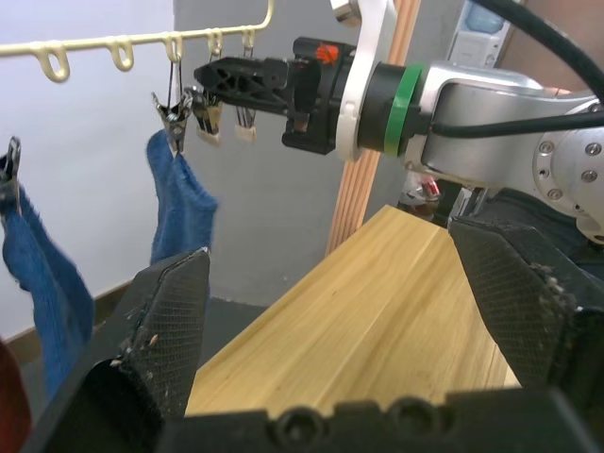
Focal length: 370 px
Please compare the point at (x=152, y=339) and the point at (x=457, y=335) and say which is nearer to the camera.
point at (x=152, y=339)

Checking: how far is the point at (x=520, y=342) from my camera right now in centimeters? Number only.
7.6

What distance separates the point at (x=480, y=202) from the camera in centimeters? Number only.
104.7

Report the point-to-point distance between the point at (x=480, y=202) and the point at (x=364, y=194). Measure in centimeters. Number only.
69.0

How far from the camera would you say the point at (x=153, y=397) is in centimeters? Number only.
6.7

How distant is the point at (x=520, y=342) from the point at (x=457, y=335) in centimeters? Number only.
33.4

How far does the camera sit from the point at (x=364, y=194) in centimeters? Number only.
50.0

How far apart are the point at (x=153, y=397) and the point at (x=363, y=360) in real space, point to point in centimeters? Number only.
30.2

